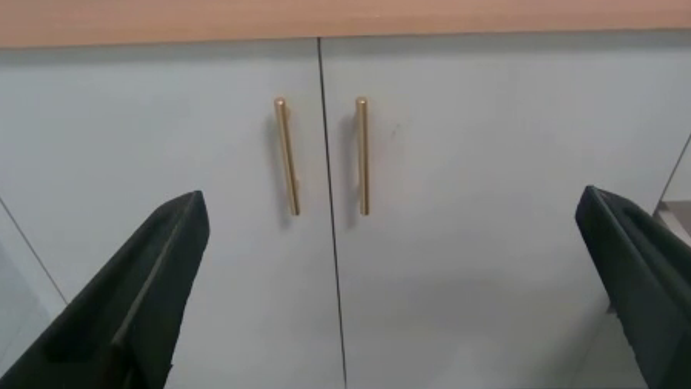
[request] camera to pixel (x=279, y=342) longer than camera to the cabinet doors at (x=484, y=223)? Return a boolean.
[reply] true
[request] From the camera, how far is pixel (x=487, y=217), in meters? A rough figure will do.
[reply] ~0.59 m
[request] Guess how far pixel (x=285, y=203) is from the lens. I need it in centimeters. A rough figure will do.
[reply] ~57 cm
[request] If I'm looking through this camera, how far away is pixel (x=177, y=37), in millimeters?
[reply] ~438 mm
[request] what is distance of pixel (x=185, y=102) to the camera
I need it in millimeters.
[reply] ~487 mm
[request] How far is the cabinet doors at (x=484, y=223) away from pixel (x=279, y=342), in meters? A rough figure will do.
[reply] ~0.36 m
